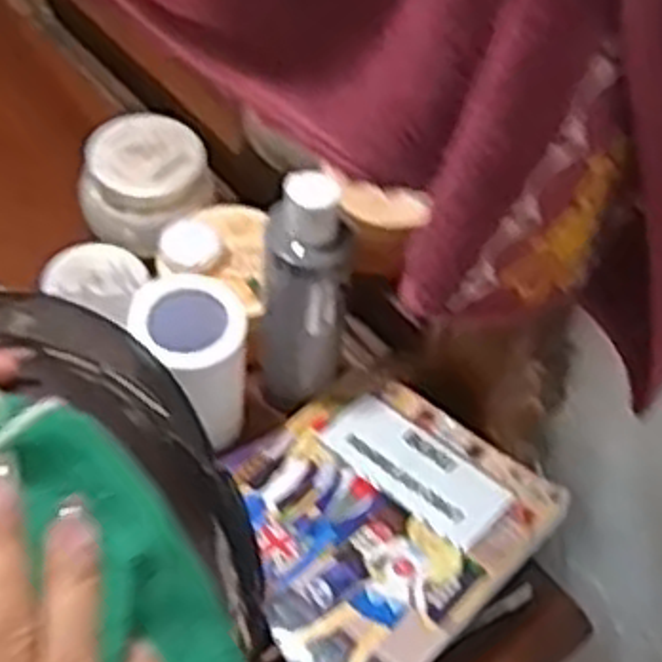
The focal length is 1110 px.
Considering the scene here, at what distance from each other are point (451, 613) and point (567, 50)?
1.031 ft

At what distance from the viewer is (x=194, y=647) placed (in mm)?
381

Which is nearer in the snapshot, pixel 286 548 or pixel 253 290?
pixel 286 548

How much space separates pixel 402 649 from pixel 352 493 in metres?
0.10

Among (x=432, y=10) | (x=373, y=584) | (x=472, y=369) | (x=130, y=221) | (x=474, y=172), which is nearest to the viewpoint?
(x=474, y=172)

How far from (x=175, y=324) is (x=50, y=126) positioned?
0.29 meters

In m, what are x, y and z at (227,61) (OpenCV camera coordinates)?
(-0.059, -0.153, 0.638)

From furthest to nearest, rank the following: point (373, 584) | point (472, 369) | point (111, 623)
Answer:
point (472, 369), point (373, 584), point (111, 623)

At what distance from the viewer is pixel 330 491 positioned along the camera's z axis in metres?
0.63

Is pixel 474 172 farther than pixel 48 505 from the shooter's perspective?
Yes

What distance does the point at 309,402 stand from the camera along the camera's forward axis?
2.235 feet

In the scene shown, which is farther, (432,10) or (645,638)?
(645,638)

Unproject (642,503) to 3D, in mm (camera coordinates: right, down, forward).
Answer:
(174, 96, 620)

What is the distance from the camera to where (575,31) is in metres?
0.37

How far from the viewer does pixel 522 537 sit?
0.60 m

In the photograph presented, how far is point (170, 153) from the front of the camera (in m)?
0.73

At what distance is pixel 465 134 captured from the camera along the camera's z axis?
0.41 meters

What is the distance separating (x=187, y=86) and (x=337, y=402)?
35.7 centimetres

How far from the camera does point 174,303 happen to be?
62.7cm

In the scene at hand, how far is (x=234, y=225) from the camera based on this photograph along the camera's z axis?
72.6 cm

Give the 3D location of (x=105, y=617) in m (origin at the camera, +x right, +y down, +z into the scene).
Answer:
(-0.074, 0.094, 0.357)

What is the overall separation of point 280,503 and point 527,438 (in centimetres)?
14.7

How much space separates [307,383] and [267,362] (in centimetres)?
3.0
